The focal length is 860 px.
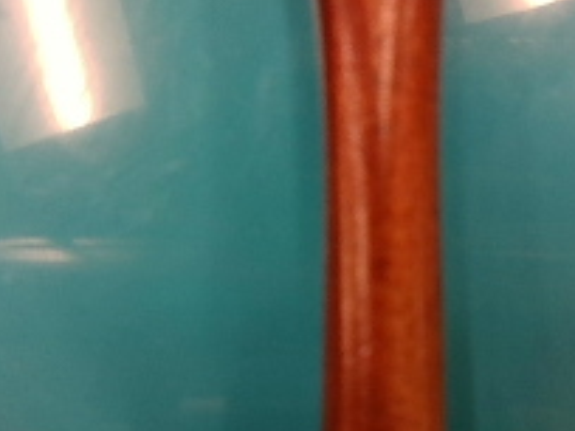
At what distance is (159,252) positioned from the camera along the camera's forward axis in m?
0.070

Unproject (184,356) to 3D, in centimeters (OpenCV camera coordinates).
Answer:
(-0.8, 1.1, 7.0)

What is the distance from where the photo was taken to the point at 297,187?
7.0cm

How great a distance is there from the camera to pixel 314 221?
0.070 meters

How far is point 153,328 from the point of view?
0.230 feet

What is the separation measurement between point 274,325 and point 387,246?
1.4cm

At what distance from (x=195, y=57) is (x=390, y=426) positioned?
33mm

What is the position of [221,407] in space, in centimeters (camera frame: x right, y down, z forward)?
(-0.5, 1.6, 7.0)

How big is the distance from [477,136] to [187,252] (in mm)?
25

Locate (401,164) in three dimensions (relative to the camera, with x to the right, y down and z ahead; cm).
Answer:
(0.8, -0.4, 6.0)

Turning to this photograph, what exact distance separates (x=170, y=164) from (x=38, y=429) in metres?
0.024

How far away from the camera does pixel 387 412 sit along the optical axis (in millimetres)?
60

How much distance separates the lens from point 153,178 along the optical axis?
0.070 metres

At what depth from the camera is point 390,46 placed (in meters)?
0.060

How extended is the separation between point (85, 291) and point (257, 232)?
15mm

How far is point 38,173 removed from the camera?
7.0 cm

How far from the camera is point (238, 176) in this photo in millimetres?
70
